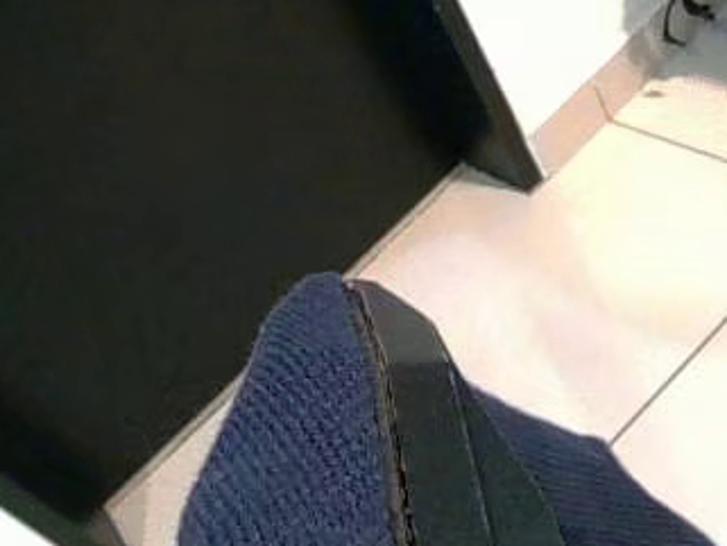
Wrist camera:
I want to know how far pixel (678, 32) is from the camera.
around 135.3 cm
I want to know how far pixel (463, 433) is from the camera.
around 8.4 cm
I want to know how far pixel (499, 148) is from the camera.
around 129.9 cm
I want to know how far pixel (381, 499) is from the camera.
around 7.4 cm
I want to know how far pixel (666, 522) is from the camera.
around 13.8 cm
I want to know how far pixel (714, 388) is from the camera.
around 104.9 cm
